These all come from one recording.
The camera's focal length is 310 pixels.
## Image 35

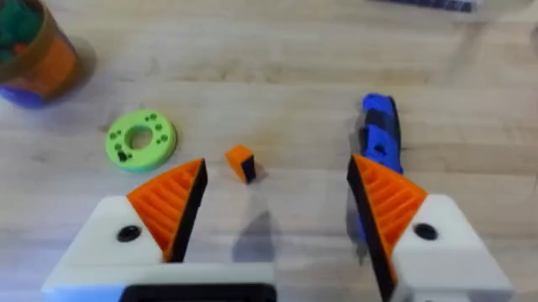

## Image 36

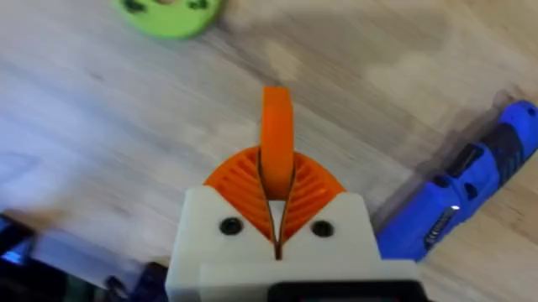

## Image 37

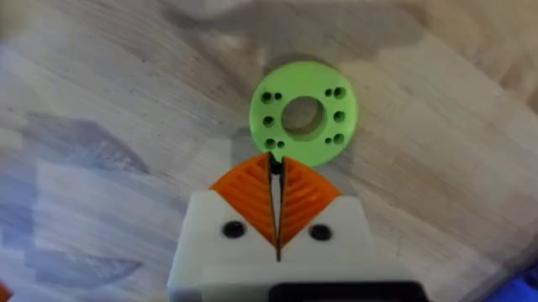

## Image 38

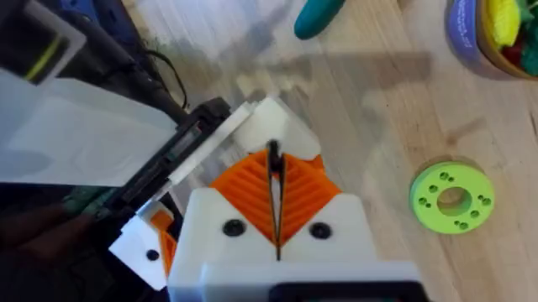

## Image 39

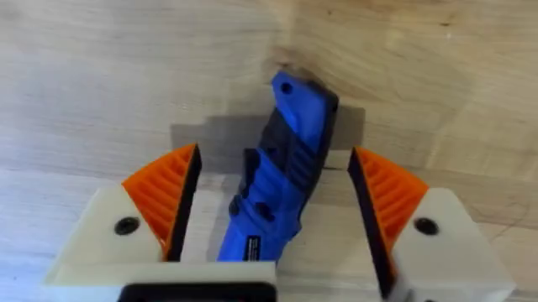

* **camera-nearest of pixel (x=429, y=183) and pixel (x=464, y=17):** Pixel (x=464, y=17).
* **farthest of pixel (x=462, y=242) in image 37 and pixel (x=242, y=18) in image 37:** Pixel (x=462, y=242) in image 37.
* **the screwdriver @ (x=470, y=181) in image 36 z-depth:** 29 cm.
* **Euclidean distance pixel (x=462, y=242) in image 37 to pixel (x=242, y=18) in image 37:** 32 cm.
